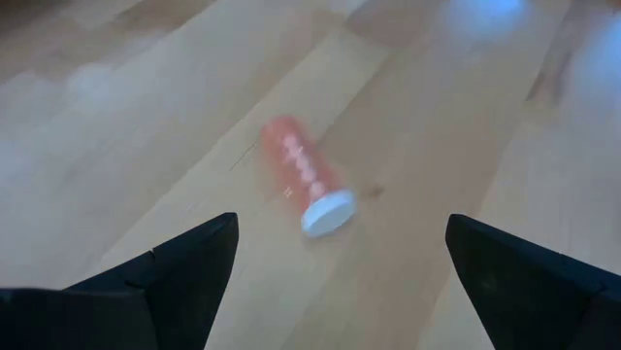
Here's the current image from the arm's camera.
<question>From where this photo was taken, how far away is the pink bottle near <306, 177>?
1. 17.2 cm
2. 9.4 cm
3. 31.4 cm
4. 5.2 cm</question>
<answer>1.</answer>
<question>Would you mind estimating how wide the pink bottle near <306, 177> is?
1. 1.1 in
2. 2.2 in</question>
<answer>1.</answer>
